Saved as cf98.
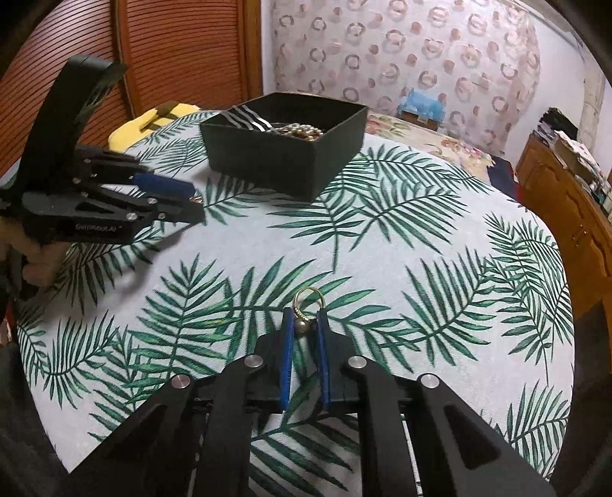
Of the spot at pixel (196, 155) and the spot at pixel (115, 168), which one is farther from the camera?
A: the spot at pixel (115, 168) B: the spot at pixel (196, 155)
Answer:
B: the spot at pixel (196, 155)
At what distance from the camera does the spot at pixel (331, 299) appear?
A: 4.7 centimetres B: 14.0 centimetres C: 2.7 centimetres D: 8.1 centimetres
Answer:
B: 14.0 centimetres
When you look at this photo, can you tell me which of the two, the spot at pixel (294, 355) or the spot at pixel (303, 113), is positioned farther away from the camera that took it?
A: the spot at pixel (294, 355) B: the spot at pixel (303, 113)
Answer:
B: the spot at pixel (303, 113)
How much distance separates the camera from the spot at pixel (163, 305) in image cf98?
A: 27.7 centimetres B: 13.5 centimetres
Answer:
B: 13.5 centimetres
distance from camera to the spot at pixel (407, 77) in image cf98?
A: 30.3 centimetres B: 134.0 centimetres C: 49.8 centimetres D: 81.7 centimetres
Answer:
B: 134.0 centimetres
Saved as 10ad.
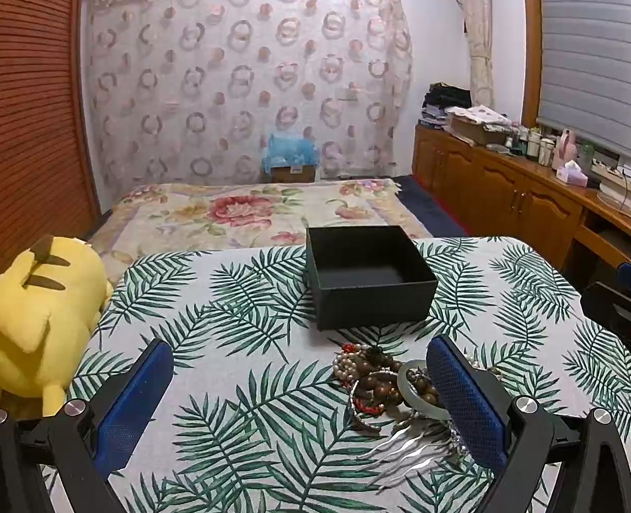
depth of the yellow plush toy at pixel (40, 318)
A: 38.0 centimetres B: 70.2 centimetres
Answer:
A: 38.0 centimetres
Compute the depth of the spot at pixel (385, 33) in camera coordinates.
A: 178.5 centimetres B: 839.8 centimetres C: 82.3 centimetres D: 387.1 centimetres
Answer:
A: 178.5 centimetres
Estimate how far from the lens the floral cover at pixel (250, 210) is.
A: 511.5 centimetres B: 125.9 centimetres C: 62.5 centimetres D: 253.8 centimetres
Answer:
B: 125.9 centimetres
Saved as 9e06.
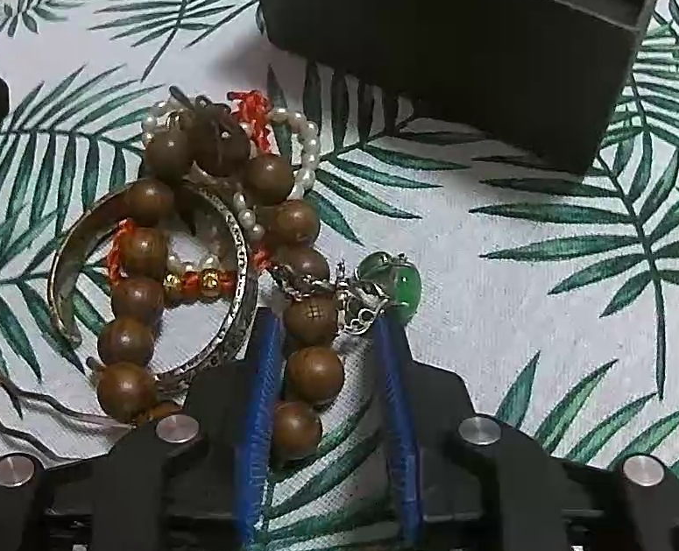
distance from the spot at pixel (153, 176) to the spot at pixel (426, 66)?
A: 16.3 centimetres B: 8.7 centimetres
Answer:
B: 8.7 centimetres
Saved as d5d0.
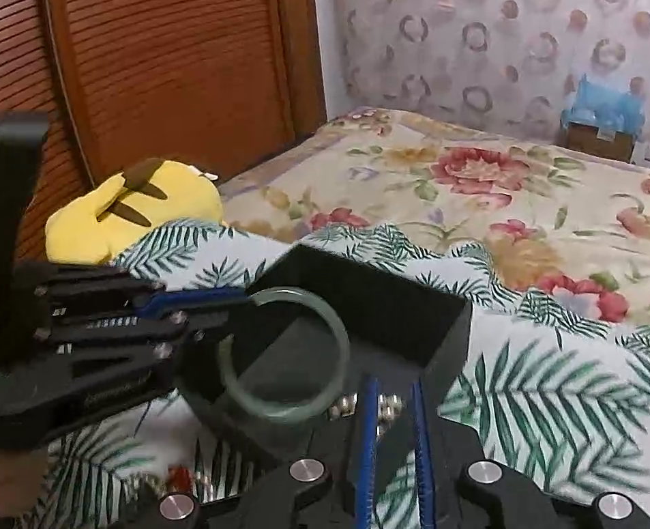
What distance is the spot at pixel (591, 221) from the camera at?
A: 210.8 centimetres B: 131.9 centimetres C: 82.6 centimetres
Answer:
C: 82.6 centimetres
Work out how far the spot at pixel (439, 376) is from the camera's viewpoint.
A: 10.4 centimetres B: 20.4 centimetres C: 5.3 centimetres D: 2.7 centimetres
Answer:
B: 20.4 centimetres
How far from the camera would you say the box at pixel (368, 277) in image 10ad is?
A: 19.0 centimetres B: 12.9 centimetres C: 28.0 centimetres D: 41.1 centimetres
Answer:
D: 41.1 centimetres
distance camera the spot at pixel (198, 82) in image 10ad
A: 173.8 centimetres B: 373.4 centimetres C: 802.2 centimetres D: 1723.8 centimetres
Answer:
A: 173.8 centimetres
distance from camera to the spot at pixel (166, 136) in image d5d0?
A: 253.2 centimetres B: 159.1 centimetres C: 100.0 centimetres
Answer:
C: 100.0 centimetres
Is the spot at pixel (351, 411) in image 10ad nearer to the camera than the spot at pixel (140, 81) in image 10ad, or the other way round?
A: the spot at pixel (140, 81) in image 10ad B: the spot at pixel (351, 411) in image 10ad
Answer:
B: the spot at pixel (351, 411) in image 10ad
